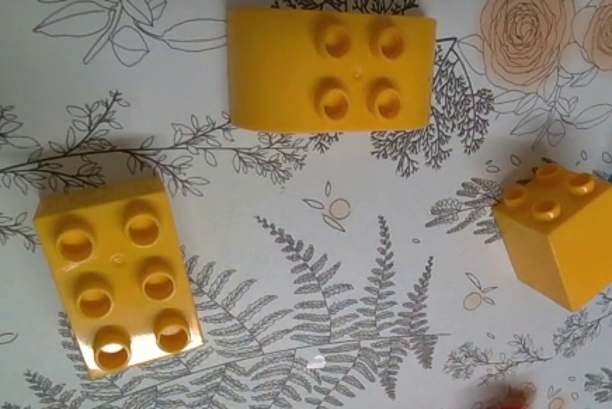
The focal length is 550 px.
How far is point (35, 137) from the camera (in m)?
0.14
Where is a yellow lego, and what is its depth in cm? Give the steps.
Location: (306, 69)
Opposite edges: (229, 70), (431, 70)
Size in the image = 431 - 229 = 202 px
True size: about 5.8 cm
Distance from the camera = focal length * true size / size in the image = 550 * 5.8 / 202 = 15.8 cm
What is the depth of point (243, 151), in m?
0.16
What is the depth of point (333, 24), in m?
0.14
